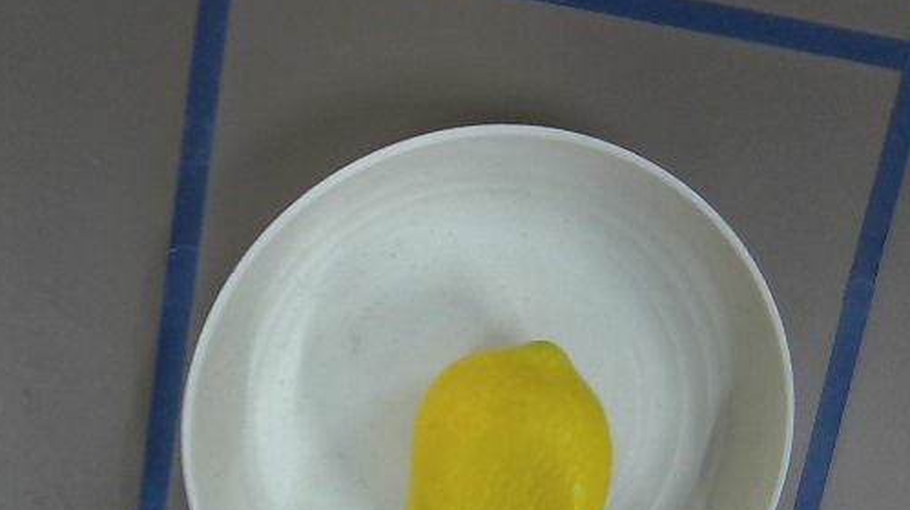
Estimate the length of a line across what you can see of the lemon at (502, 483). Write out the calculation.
Real span ≈ 5.5 cm
Edges: (413, 475), (606, 494)
Span in pixels = √((606 - 413)² + (494 - 475)²) = 194 px
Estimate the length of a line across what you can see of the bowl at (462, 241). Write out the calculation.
Real span ≈ 19.3 cm
Edges: (183, 422), (790, 422)
Span in pixels = 790 - 183 = 607 px
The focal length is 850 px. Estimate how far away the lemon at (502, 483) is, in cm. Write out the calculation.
Distance = focal length × real span / span in pixels = 850 × 5.5 / 194 = 24.1 cm
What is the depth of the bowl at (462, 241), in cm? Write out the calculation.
Distance = focal length × real span / span in pixels = 850 × 19.3 / 607 = 27.0 cm
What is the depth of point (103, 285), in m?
0.283
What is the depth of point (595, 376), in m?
0.292
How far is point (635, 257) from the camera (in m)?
0.280
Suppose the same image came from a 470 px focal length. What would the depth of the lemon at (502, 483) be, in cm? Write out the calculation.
Distance = focal length × real span / span in pixels = 470 × 5.5 / 194 = 13.3 cm
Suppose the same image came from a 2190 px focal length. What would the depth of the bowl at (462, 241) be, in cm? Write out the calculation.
Distance = focal length × real span / span in pixels = 2190 × 19.3 / 607 = 69.6 cm
